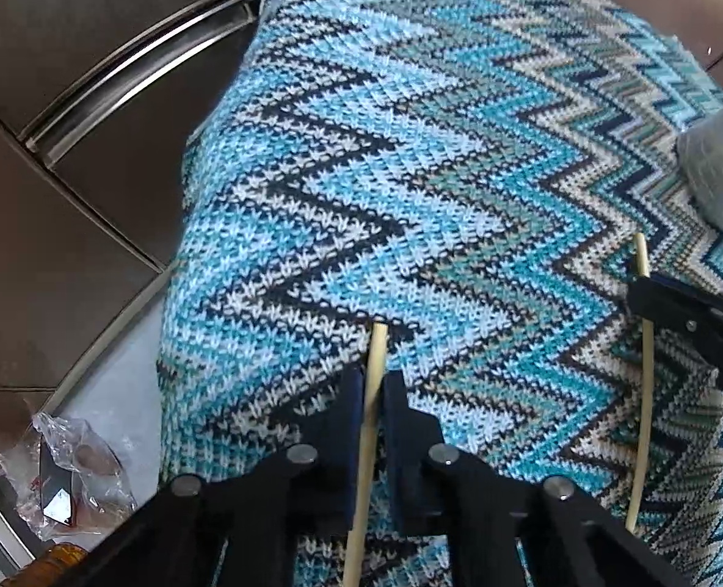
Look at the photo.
**Question:** Let me know the depth of the spot at pixel <565, 221>.
A: 0.10 meters B: 0.04 meters C: 0.06 meters D: 0.15 meters
**Answer:** D

**Question:** The spot at pixel <347, 408> nearer to the lens than the spot at pixel <388, 304>?
A: Yes B: No
**Answer:** A

**Question:** What depth does the camera see the spot at pixel <615, 450> at?
A: 0.14 meters B: 0.06 meters
**Answer:** A

